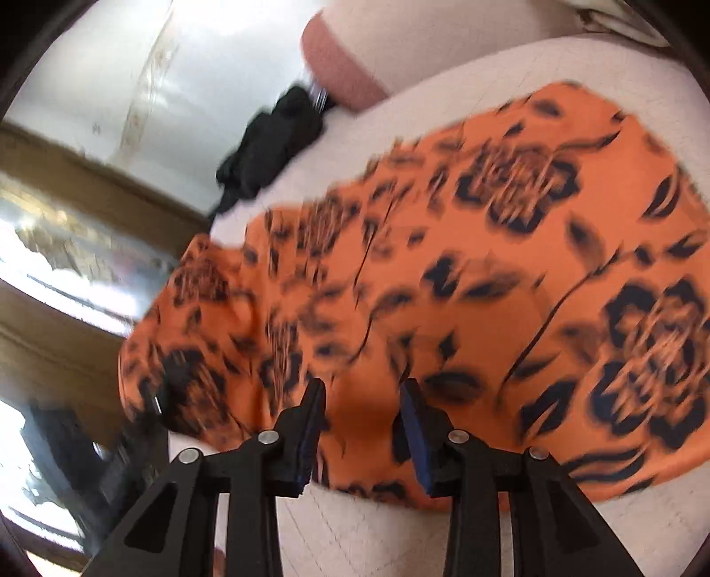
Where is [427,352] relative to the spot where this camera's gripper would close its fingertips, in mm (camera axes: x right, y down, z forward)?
(33, -17, 4)

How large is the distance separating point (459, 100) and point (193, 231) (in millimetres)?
1149

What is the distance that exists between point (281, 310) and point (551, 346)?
199mm

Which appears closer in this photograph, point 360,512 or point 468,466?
point 468,466

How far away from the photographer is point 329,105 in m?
0.418

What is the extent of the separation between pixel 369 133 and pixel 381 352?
311 millimetres

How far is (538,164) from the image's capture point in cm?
11.7

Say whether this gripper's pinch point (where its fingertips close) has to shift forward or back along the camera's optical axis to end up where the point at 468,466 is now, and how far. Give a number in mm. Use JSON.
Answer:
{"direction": "back", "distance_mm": 61}

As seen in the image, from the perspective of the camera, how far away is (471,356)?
11.7 centimetres

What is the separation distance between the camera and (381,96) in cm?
35.0

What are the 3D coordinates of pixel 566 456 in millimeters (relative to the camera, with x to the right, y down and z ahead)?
(80, 55, 71)

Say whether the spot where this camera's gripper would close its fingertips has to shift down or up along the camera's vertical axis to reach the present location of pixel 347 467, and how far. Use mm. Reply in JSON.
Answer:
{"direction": "down", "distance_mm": 51}

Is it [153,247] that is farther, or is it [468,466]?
[153,247]

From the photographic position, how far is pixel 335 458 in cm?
14.4

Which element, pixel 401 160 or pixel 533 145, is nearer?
pixel 533 145

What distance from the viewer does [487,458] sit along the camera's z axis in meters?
0.069

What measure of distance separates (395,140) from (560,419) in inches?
11.97

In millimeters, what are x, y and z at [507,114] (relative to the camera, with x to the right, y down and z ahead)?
(116, -156, 149)

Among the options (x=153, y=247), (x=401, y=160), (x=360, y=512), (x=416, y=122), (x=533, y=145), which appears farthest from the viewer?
(x=153, y=247)

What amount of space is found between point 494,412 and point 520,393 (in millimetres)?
15

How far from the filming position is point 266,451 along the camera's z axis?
0.071 m

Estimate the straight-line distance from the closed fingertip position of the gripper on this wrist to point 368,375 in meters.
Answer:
0.021

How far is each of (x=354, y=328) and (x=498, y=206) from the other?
11.3 cm

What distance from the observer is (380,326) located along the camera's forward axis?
6.13 inches

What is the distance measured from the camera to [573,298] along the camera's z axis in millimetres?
91

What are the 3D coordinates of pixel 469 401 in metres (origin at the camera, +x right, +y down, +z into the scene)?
(0.050, 0.040, 0.113)

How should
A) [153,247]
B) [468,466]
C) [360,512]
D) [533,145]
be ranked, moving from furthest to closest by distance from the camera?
[153,247]
[360,512]
[533,145]
[468,466]
